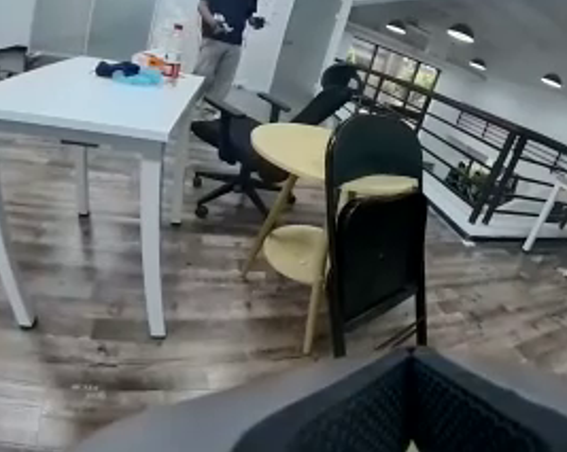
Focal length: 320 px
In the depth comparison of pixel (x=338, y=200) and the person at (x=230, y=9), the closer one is pixel (x=338, y=200).
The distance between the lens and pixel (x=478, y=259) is two hundred one centimetres.
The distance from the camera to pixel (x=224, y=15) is two hundred seventy-seven centimetres.
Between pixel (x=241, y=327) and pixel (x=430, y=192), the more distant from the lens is pixel (x=430, y=192).
